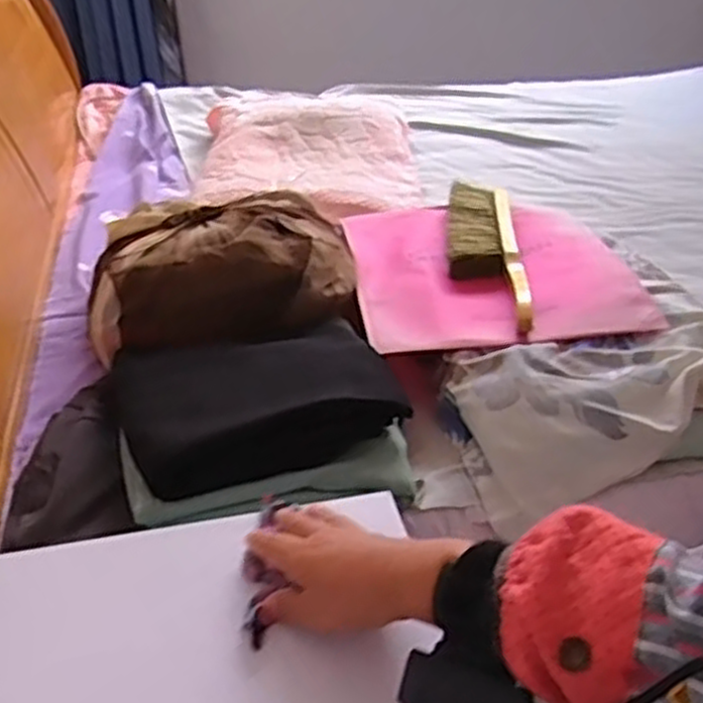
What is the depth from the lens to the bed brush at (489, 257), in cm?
101.5
